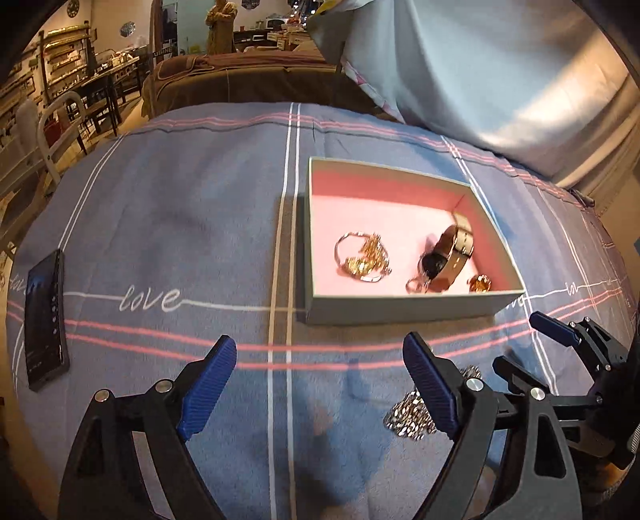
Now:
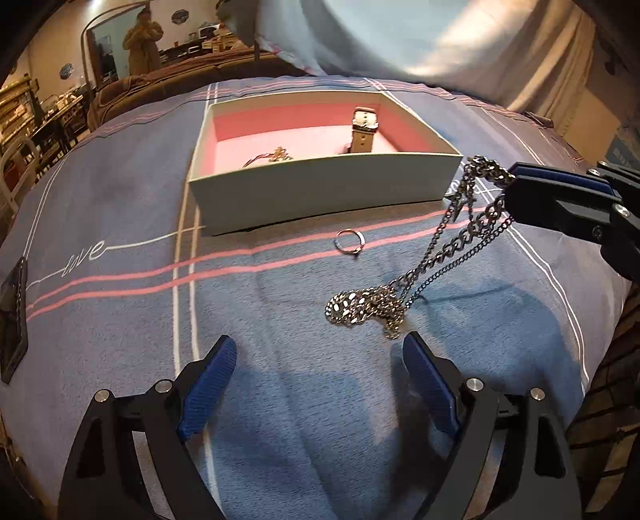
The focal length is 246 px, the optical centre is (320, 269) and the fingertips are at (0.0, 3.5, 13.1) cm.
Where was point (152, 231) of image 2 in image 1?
[238, 295]
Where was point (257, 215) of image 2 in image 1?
[356, 321]
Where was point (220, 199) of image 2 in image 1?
[333, 310]
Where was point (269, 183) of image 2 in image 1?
[377, 309]
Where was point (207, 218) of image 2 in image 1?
[313, 316]
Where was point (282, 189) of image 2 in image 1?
[388, 312]
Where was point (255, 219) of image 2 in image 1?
[352, 322]
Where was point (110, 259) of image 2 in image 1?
[190, 318]
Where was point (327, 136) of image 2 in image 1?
[412, 221]
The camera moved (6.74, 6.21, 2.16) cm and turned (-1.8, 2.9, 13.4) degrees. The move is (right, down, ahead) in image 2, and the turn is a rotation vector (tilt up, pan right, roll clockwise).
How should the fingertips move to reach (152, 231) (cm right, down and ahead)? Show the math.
Same point in image 1: (238, 295)
Lens distortion: too large to triangulate
Depth by eye: about 16.2 cm
Right of the camera: about -13.5 cm
Down from the camera: about -3.1 cm
Offset = (right, down, depth) - fingertips = (-13.5, -3.1, 16.2) - (0.0, 3.5, 13.1) = (-13.5, -6.6, 3.1) cm
Would the fingertips close on that exact spot? no
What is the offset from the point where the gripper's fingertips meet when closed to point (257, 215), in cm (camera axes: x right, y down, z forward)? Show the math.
Same point in image 1: (356, 321)
Lens distortion: small
Without the rotation = (356, 321) rotated by (1.8, -2.9, -13.4) degrees = (353, 305)
Disparity in x = 353 - 257 = 96 px
Pixels from centre = 353 - 320 = 33 px
Depth = (focal length * move right - pixels from centre * move ahead) / disparity = (246 * 6.74 - 33 * 2.16) / 96 = (1658.04 - 71.28) / 96 = 1586.76 / 96 = 16.5 cm
Right of the camera: about -4.4 cm
Down from the camera: about -3.8 cm
Offset = (right, down, depth) - fingertips = (-4.4, -3.8, 16.5) - (0.0, 3.5, 13.1) = (-4.4, -7.3, 3.4) cm
Would the fingertips close on that exact spot? no
